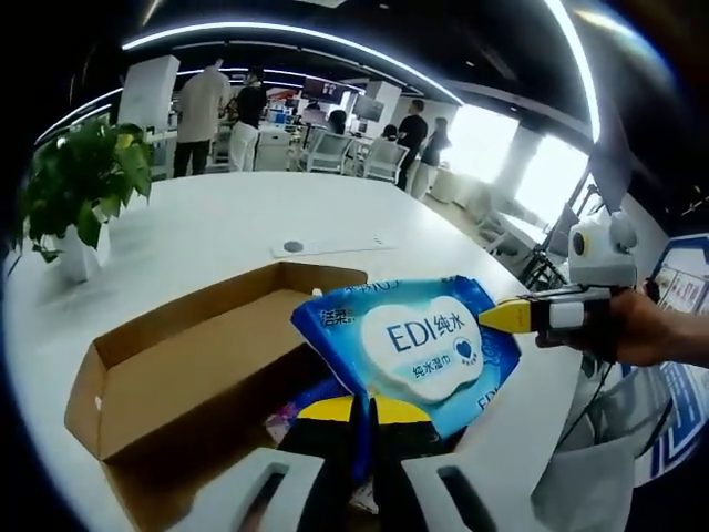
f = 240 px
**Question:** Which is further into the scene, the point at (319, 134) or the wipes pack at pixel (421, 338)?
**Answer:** I'd go with the point at (319, 134).

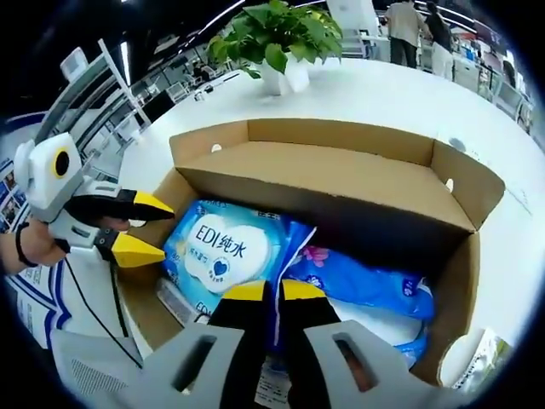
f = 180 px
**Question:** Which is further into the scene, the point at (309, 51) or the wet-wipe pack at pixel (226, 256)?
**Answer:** I'd go with the point at (309, 51).

